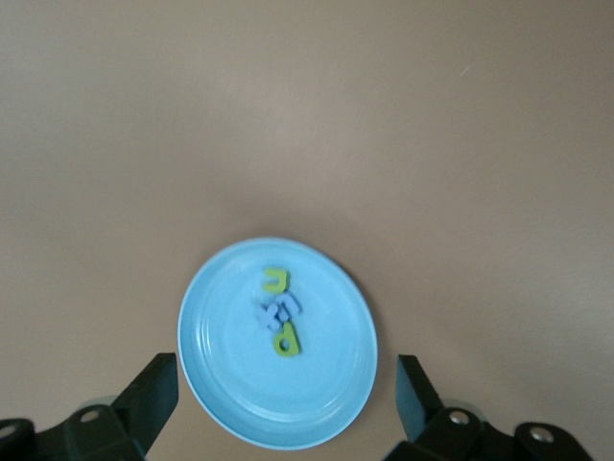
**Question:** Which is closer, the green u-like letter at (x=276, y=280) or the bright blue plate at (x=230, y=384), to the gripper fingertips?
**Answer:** the green u-like letter

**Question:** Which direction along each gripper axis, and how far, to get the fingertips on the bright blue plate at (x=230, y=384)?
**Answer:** left: 0.071 m, down: 0.109 m and forward: 0.205 m

